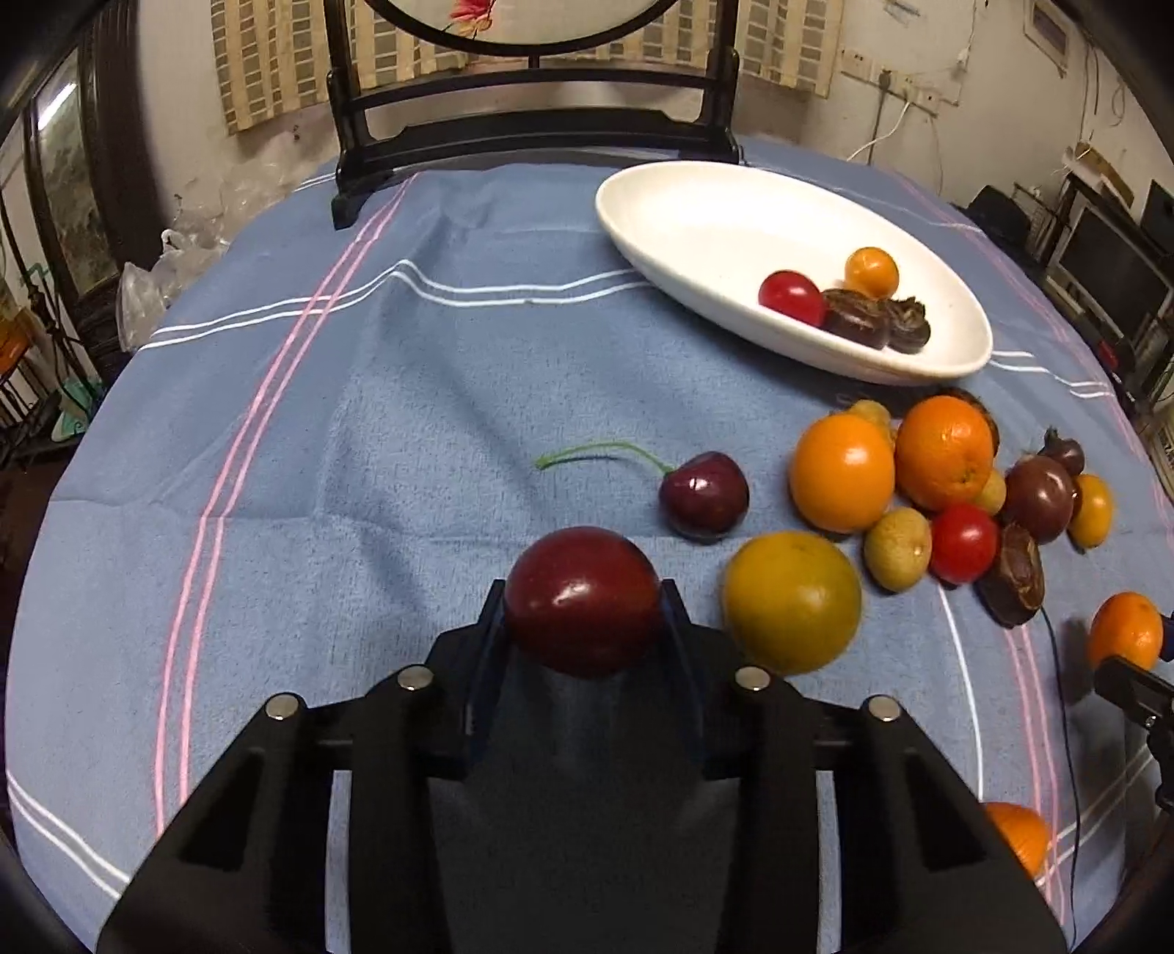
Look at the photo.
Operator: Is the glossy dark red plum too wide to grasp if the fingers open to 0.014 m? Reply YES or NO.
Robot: YES
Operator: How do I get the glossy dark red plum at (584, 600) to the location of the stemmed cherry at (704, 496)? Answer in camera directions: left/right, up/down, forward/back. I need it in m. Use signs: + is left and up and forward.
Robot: -0.034, 0.021, 0.030
